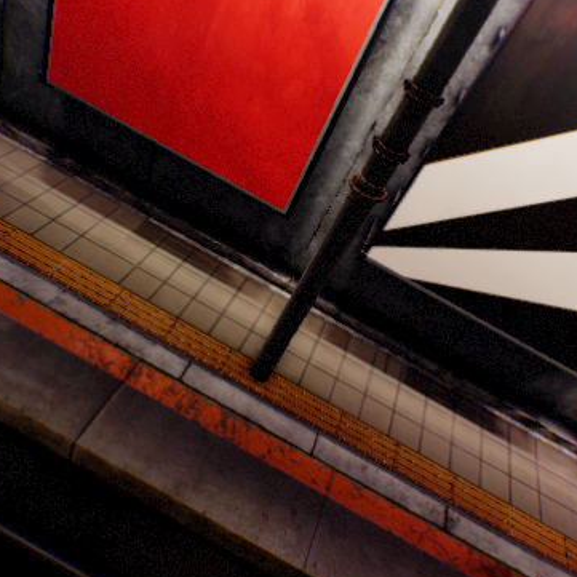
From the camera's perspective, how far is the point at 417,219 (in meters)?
4.37

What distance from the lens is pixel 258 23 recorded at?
3.83 metres

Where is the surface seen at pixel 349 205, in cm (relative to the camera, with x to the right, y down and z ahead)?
(44, -61, 363)

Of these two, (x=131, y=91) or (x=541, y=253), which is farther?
(x=131, y=91)

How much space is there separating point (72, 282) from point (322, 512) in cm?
312

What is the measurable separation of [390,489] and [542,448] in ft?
7.37

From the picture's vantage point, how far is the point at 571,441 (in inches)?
235

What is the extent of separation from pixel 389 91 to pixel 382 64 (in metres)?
0.25

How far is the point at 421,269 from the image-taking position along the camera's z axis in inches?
183

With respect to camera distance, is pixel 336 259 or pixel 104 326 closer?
pixel 336 259

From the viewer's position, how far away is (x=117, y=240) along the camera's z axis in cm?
565

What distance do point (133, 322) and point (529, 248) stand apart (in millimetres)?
3656

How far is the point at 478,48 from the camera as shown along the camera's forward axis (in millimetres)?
4012

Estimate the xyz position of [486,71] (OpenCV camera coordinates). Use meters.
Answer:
(1.44, -1.58, 3.51)

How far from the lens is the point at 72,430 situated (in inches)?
165

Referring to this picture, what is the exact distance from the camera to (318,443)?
4.90 meters

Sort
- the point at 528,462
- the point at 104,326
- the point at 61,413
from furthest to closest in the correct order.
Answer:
the point at 528,462 → the point at 104,326 → the point at 61,413

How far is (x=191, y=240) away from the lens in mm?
6074

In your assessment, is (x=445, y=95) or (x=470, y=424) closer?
(x=445, y=95)

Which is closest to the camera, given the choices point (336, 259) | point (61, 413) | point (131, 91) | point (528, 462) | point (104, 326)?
point (336, 259)

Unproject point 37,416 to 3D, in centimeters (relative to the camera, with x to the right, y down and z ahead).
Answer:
(-193, 97, 416)

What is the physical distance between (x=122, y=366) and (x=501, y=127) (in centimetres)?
374

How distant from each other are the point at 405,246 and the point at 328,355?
1667mm
